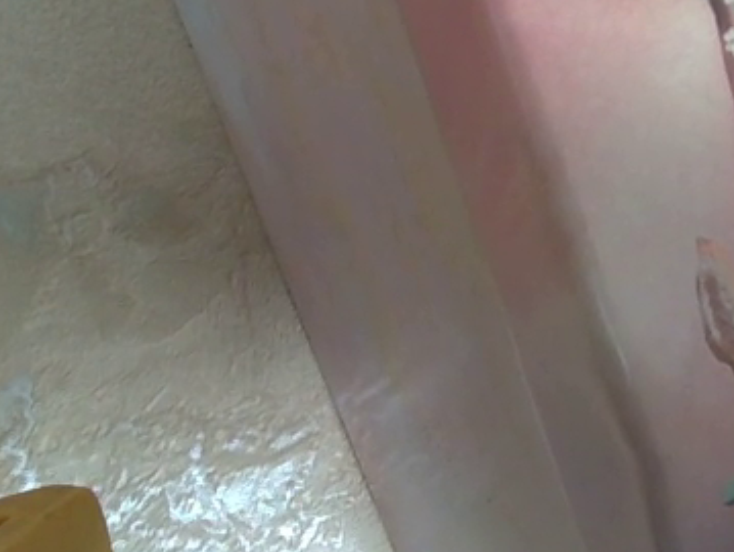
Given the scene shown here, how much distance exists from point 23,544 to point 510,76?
6.6 centimetres

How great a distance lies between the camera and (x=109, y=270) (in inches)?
5.25

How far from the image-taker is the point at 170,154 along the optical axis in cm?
13.6

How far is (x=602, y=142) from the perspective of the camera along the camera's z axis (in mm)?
67

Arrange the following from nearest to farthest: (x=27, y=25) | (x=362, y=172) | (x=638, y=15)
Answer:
(x=638, y=15), (x=362, y=172), (x=27, y=25)

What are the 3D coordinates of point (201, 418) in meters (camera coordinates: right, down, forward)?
(-0.028, 0.024, 0.142)

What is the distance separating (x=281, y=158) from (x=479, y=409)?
49 mm

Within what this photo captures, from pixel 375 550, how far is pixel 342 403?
0.03m

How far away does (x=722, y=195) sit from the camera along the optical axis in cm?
7.5

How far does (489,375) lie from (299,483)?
72 mm

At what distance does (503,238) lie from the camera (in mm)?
74

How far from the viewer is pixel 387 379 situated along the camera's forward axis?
0.398 ft

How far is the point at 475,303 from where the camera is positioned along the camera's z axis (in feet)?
0.28

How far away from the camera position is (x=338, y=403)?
15.0cm

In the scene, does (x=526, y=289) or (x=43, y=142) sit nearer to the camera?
(x=526, y=289)

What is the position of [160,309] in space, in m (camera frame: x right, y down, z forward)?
(-0.034, 0.005, 0.138)

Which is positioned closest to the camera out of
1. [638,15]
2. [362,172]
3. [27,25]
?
[638,15]

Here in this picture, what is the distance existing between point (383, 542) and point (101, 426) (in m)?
0.06

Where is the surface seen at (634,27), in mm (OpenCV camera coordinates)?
(24, -22, 68)

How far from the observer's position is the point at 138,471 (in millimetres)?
138

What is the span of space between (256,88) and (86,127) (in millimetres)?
31

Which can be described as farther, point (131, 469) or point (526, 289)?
point (131, 469)

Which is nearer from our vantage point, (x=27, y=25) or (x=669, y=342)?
(x=669, y=342)
